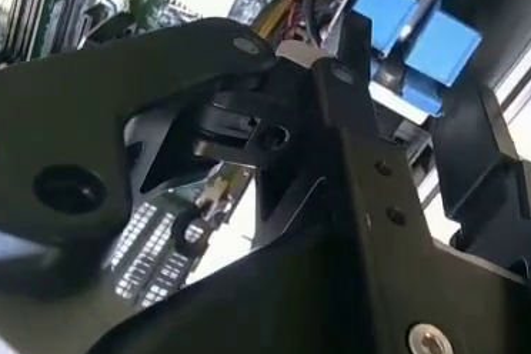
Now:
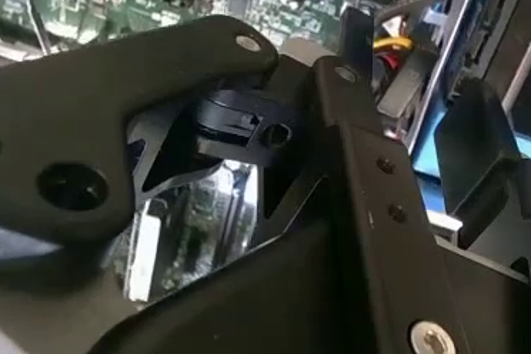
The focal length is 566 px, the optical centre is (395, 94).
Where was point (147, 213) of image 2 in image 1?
hidden
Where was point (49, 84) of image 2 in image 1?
on the gripper
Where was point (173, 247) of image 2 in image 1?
hidden
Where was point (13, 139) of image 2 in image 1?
on the gripper
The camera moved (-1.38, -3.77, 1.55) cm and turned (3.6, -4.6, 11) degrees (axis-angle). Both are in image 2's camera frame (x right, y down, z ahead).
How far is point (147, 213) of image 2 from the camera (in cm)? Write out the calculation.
Match in image 1: hidden, so can't triangulate
Estimated depth ≈ 32.1 cm
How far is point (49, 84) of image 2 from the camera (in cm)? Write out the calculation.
Match in image 1: it moves with the camera, so can't triangulate
Estimated depth ≈ 7.7 cm
